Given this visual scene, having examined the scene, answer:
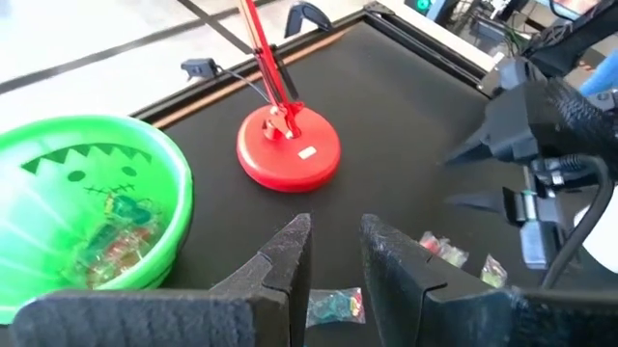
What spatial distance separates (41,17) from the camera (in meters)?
1.778

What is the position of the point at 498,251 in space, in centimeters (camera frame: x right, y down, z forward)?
(26.5, 10.7, 43.8)

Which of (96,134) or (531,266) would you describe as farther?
(96,134)

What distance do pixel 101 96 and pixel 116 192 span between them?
1.530m

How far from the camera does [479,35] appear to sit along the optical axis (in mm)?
2532

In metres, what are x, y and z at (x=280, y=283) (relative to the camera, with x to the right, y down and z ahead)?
(-0.006, 0.021, 0.060)

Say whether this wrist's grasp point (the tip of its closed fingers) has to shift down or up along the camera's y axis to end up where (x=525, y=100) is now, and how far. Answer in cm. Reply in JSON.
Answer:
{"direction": "up", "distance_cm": 6.8}

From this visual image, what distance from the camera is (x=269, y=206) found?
0.407 meters

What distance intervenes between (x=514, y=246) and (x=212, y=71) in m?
0.529

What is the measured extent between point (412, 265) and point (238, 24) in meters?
2.392

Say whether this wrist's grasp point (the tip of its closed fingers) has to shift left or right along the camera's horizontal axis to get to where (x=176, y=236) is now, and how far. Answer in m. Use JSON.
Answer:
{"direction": "left", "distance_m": 0.108}

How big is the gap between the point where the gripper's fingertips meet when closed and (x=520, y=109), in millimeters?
171

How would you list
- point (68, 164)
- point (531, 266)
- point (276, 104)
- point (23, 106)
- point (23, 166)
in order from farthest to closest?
point (23, 106)
point (276, 104)
point (68, 164)
point (23, 166)
point (531, 266)

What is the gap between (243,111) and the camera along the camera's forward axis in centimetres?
49.2

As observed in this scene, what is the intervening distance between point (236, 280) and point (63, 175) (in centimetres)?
31.5

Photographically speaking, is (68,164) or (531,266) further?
(68,164)

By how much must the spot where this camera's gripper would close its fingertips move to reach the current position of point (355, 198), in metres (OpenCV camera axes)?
(0.053, 0.012, 0.332)

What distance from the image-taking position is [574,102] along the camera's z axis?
8.12 inches

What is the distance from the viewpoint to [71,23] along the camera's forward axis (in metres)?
1.805

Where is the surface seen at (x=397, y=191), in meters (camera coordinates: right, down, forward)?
(0.128, 0.023, 0.464)

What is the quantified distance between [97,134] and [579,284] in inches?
24.55

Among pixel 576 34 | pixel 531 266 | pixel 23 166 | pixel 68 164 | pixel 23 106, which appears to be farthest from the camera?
pixel 23 106

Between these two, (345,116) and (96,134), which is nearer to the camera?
(96,134)

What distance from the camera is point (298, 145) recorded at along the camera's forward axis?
0.439 meters

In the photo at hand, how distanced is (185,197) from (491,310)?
0.233 meters

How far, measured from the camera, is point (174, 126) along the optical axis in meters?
0.448

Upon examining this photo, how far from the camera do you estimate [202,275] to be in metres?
0.340
